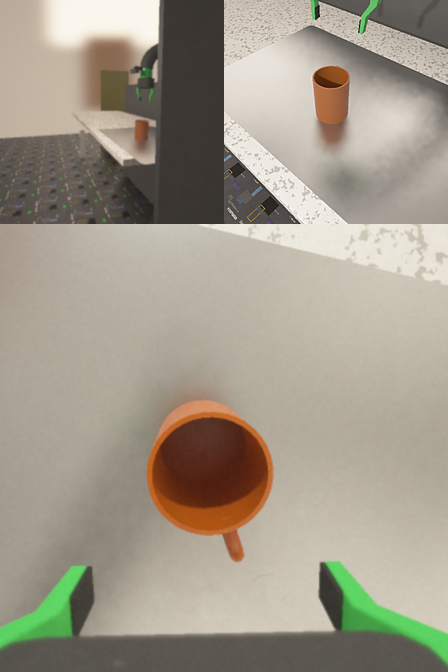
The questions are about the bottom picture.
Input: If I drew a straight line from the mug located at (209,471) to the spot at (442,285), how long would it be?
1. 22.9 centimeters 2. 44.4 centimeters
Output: 1.
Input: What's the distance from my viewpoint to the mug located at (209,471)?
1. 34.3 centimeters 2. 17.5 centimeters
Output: 1.
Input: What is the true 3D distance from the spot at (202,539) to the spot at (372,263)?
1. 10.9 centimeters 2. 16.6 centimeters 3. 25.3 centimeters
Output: 3.
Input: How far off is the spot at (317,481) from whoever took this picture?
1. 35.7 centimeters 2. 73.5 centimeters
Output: 1.
